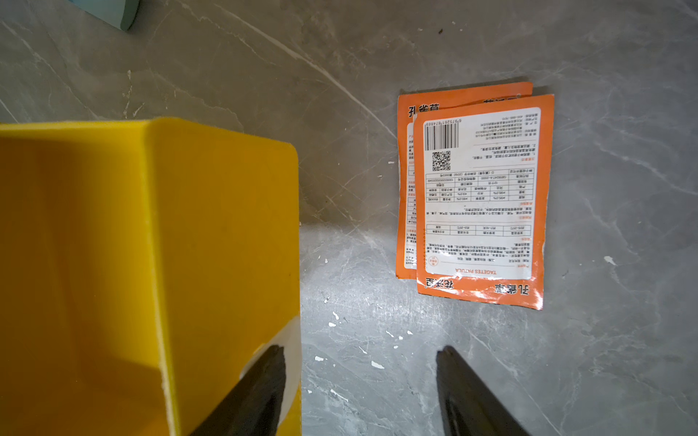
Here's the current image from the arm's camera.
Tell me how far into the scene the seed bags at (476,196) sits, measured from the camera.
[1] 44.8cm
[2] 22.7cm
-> [2]
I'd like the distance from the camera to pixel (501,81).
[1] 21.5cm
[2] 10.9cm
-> [1]
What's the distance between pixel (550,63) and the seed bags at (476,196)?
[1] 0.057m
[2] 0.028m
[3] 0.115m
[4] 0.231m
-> [3]
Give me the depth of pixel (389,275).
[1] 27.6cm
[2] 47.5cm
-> [1]
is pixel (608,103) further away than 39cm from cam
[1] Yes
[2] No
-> [2]
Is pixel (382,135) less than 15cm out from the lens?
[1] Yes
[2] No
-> [2]
